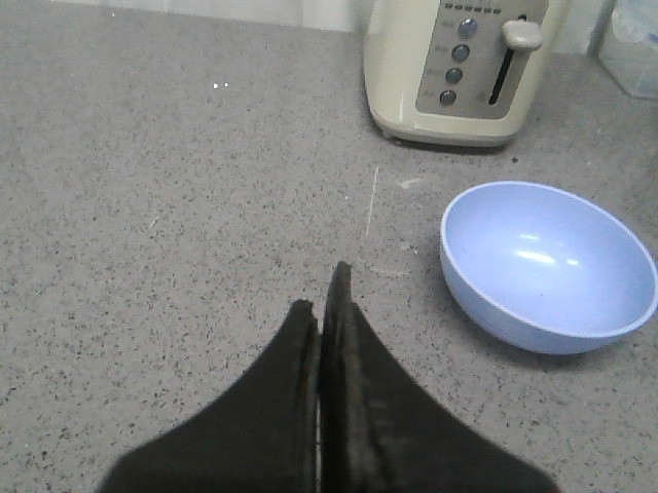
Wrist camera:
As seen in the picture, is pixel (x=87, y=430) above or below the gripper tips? below
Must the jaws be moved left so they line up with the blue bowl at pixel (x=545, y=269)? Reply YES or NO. NO
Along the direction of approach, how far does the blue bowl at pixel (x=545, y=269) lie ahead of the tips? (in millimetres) 235 mm
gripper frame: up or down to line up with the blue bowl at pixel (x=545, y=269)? down
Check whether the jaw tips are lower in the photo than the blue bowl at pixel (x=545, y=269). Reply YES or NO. YES
